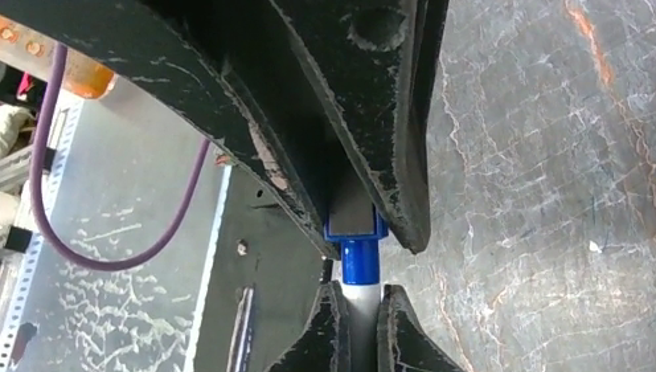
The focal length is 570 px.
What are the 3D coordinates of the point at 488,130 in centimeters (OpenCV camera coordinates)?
(8.8, -3.0, 30.7)

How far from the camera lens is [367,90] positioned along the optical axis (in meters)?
0.088

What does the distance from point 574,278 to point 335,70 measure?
20.3cm

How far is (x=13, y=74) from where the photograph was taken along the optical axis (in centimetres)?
221.8

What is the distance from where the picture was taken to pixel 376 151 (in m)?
0.105

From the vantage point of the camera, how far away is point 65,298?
591 mm

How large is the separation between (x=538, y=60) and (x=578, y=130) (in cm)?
5.1

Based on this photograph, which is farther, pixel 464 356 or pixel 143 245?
pixel 143 245

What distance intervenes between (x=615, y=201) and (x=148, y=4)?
0.757 feet

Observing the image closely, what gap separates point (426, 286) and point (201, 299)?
19.8 centimetres

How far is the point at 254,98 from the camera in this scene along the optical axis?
0.092 meters

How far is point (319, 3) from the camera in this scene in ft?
0.225

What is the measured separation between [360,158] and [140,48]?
43mm

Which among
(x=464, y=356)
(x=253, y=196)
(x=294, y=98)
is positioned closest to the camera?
(x=294, y=98)

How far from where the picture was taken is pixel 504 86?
0.310 metres

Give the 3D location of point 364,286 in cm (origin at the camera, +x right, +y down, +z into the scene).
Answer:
(0.8, 2.3, 12.8)

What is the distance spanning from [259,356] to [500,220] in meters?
0.183

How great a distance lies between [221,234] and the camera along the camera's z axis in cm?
43.6

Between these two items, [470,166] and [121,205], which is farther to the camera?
[121,205]

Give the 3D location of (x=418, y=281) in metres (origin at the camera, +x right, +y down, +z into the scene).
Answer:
(0.049, 0.051, 0.303)

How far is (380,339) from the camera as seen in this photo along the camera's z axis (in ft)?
0.339

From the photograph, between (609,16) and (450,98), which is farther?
(450,98)

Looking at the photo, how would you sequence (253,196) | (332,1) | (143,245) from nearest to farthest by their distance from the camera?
(332,1)
(253,196)
(143,245)
